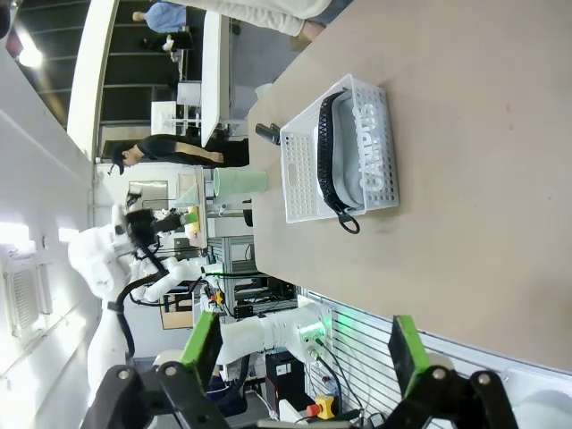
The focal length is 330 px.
real distance the point at 144,338 to the point at 434,108	435.4 cm.
real distance the point at 130,115 to the point at 323,78	414.0 cm.
real distance the point at 515,130 to the point at 124,115	466.5 cm.
the point at 323,78 distance from viewpoint	71.9 cm.
